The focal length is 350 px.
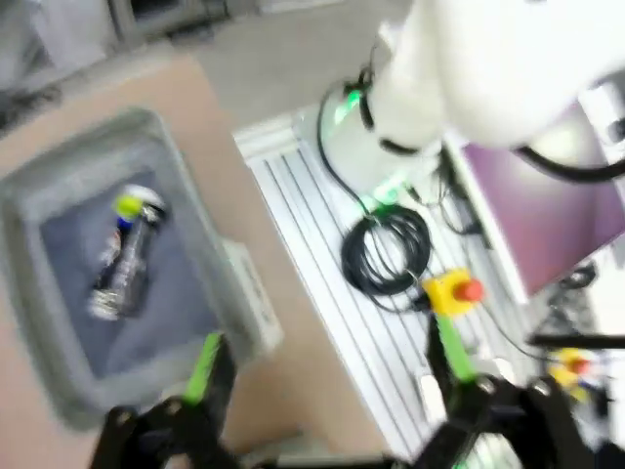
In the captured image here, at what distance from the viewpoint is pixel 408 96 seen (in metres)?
0.36

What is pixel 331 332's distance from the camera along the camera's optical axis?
539 millimetres

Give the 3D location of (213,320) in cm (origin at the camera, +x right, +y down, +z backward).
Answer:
(-10.7, 8.7, -36.5)

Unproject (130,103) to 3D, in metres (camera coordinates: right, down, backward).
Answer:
(-0.236, -0.176, -0.392)

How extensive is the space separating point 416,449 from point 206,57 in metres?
1.56

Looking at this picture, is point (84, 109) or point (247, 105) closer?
point (84, 109)

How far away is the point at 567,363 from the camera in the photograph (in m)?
0.58

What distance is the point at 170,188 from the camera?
0.38 metres

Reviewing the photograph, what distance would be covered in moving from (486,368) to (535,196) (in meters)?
0.61

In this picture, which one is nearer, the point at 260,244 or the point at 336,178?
the point at 260,244

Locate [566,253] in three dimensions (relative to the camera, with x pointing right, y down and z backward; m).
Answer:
(0.494, 0.026, -0.568)

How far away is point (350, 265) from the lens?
54.4 centimetres

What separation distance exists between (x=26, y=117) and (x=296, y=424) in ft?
5.33

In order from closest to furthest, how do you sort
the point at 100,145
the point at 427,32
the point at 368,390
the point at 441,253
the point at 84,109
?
the point at 427,32 → the point at 100,145 → the point at 84,109 → the point at 368,390 → the point at 441,253

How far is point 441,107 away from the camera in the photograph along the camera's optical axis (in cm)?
35.9

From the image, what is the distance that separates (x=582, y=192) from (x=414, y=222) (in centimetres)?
38.6

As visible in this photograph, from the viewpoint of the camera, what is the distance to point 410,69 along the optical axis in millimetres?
339

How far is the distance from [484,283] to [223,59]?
1350mm

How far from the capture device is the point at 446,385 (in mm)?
109

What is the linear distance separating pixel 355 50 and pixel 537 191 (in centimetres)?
128.3

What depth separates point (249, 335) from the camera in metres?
0.33

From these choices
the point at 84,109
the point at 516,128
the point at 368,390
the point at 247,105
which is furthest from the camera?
the point at 247,105

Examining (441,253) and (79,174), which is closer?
(79,174)
